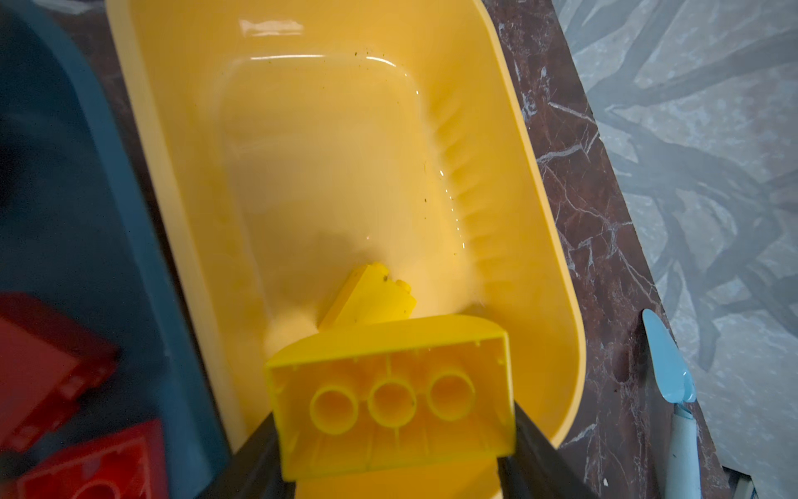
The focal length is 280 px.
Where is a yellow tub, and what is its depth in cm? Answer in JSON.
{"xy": [333, 132], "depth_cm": 17.5}
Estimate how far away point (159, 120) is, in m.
0.084
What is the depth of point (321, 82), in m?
0.174
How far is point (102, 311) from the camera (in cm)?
11.8
